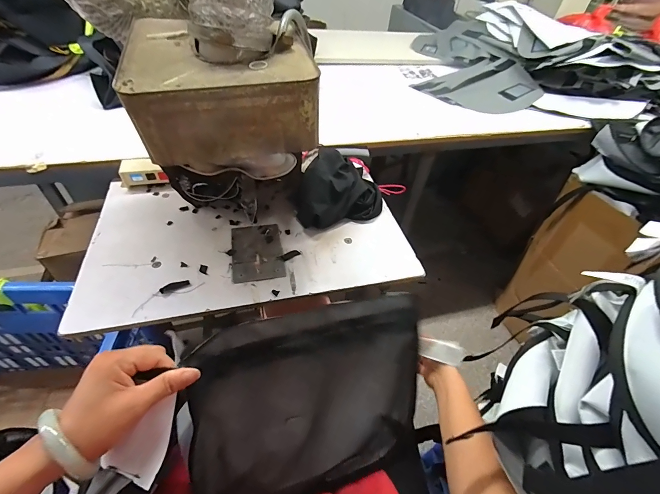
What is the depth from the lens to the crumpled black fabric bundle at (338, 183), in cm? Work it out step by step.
Opposite edges: (294, 199), (383, 199)
Actual size parallel to the image plane ≈ 19.5 cm
Size in the image = 383 - 294 = 89 px
Focal length ≈ 310 px
Distance = focal length · actual size / size in the image = 310 · 19.5 / 89 = 67.9 cm
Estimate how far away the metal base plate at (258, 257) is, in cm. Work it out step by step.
Opposite edges: (256, 225), (256, 281)
Actual size parallel to the image plane ≈ 10.9 cm
Size in the image = 281 - 225 = 56 px
Distance = focal length · actual size / size in the image = 310 · 10.9 / 56 = 60.3 cm
